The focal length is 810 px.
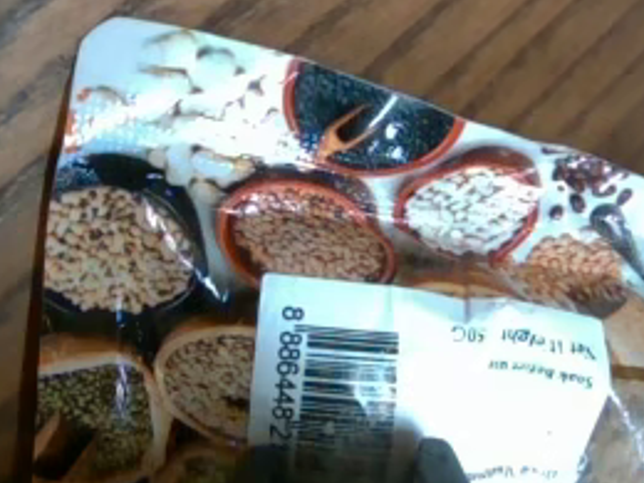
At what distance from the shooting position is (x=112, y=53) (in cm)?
8.6

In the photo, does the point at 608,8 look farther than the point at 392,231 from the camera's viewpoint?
Yes

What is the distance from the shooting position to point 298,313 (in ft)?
0.29

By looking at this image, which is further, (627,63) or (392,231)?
(627,63)

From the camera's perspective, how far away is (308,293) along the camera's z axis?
0.300ft

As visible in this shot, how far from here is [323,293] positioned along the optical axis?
0.09m

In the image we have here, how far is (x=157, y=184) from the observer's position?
91mm

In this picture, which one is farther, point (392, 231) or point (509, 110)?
point (509, 110)

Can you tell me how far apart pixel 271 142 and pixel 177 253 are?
1.8cm

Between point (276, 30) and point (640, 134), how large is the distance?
8.2 centimetres

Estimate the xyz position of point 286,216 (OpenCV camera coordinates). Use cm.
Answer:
(-0.4, -0.3, 9.6)

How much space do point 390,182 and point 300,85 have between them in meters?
0.02

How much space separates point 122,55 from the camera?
0.09 meters

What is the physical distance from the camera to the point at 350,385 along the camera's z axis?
0.09 meters

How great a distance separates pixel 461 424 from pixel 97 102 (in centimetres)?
5.4

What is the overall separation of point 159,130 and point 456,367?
4.3 cm

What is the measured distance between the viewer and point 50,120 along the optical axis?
8.4 centimetres

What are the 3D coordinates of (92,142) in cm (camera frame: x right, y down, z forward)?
(-2.5, -1.1, 8.7)

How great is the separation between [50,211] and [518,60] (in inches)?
2.96

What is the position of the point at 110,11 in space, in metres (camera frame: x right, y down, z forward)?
(-0.023, -0.025, 0.085)

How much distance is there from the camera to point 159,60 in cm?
8.9
